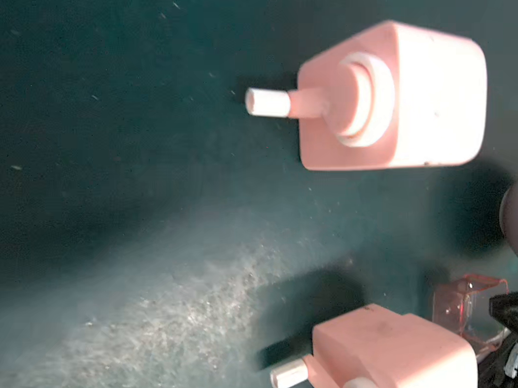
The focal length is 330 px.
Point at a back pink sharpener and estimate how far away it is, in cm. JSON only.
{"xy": [388, 99], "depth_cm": 12.4}
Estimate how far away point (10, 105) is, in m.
0.123
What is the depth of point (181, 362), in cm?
16.8
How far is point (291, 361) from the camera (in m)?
0.206
